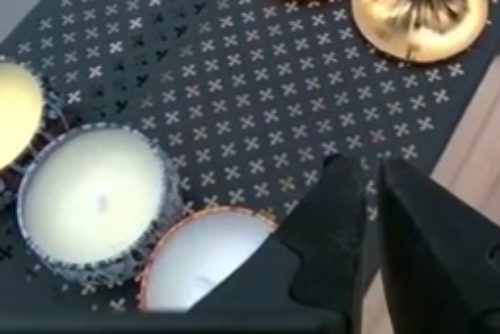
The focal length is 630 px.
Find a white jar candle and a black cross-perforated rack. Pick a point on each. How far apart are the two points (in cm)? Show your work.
White jar candle: pixel (100, 200), depth ≈ 24.5 cm
Black cross-perforated rack: pixel (243, 73), depth ≈ 30.9 cm
Offset in the image plane ≈ 7.0 cm
Depth offset = 30.9 − 24.5 = 6.4 cm
Total distance = √(offset in the image plane² + depth offset²) = √(7.0² + 6.4²) = 9.5 cm
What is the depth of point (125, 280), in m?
0.255
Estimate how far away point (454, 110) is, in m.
0.295
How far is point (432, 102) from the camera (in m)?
0.297
